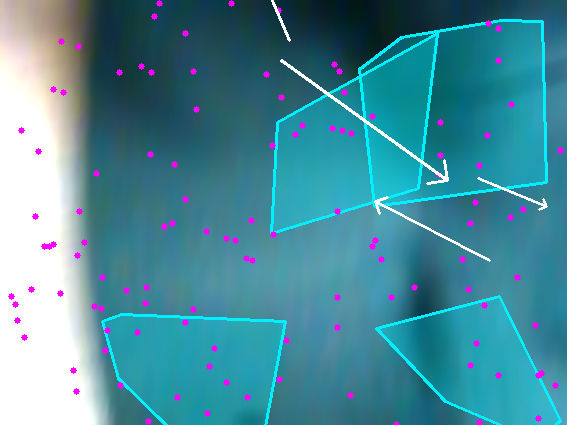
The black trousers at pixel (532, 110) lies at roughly 0.158 metres from the camera.
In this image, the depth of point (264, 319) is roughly 0.170 metres.
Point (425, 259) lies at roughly 0.167 metres from the camera.
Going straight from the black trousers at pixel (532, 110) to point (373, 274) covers 0.049 metres.
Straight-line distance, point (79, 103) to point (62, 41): 0.011 metres.
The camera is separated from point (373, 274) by 0.168 metres.
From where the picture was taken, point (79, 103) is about 0.155 metres away.
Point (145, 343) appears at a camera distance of 0.170 metres.
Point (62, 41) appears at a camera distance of 0.152 metres.
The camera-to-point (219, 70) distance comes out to 0.154 metres.
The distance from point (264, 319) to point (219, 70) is 0.053 metres.
